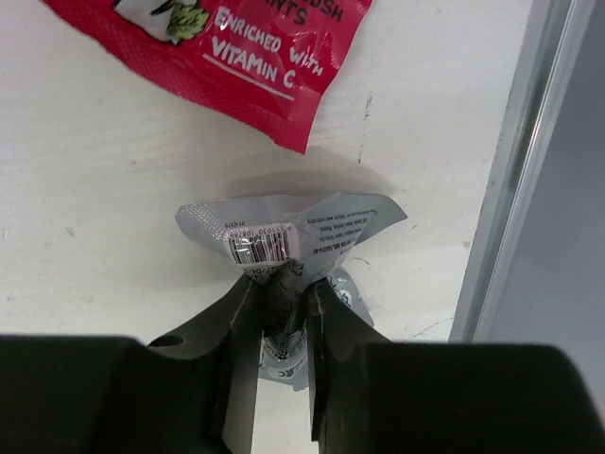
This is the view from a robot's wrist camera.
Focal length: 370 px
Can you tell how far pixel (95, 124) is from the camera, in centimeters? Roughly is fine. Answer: 11 cm
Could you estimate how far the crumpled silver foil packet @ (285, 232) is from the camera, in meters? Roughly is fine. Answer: 0.12 m
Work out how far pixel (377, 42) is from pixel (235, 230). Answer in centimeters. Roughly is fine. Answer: 7 cm
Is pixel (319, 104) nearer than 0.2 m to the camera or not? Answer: yes
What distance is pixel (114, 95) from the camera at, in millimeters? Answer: 108 mm
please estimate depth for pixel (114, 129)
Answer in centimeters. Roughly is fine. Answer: 11 cm
